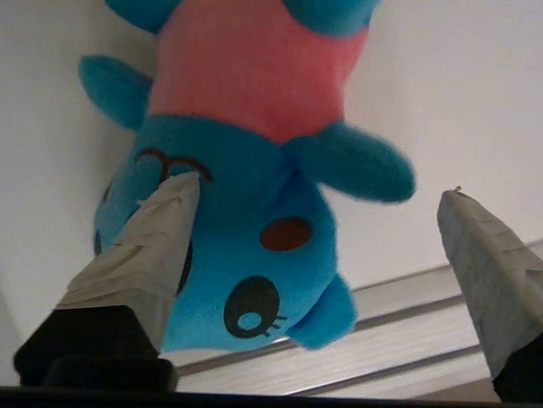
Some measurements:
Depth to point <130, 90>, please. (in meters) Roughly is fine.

0.18 m

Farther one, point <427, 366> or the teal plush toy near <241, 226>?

point <427, 366>

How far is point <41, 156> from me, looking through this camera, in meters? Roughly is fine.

0.22 m

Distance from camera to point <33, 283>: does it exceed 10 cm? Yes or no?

yes

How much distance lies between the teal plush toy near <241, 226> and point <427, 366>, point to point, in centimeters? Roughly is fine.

20 cm

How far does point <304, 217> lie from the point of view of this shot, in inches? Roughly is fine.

6 in

